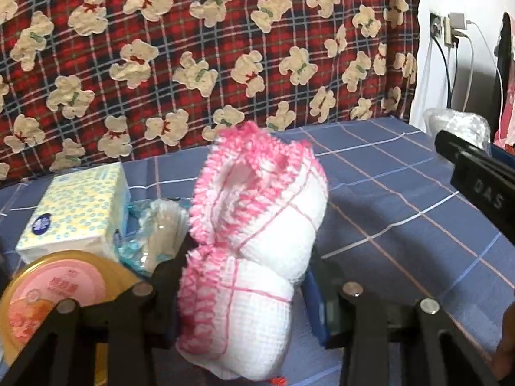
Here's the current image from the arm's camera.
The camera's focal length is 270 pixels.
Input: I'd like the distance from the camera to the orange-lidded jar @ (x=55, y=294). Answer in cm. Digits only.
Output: 11.9
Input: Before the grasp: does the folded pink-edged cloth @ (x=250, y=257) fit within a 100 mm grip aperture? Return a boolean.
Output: true
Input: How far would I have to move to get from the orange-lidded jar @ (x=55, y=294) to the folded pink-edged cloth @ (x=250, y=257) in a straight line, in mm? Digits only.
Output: 132
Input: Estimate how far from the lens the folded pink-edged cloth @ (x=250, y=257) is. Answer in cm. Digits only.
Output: 8.6
